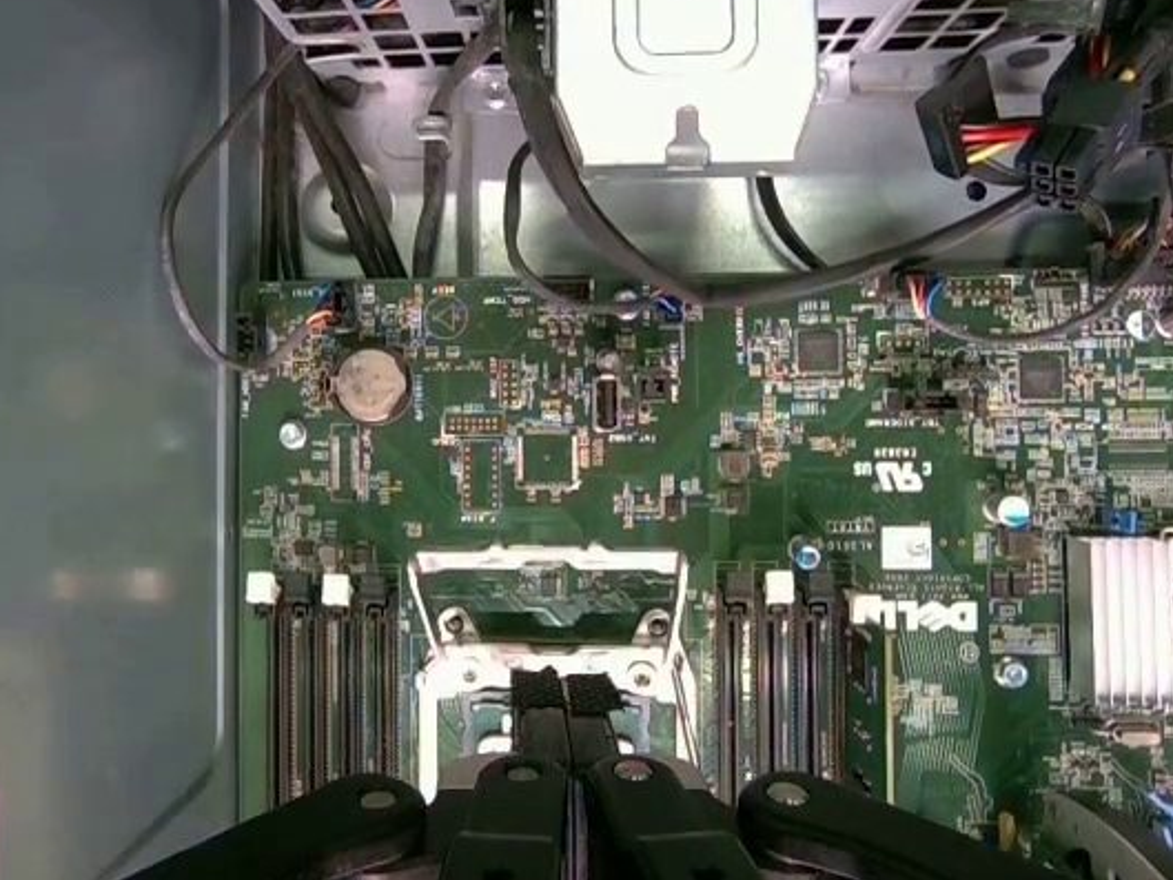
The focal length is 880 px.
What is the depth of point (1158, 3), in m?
0.16
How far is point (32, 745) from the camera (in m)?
0.16
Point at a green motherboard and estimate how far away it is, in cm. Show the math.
Position in the image: (810, 508)
Endpoints: (241, 550), (1067, 579)
Span in the image = sqrt((1067 - 241)**2 + (579 - 550)**2) = 827 px
Real span ~ 22.6 cm
Depth = focal length * real span / span in the image = 880 * 22.6 / 827 = 24.0 cm
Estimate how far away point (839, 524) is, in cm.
23.6
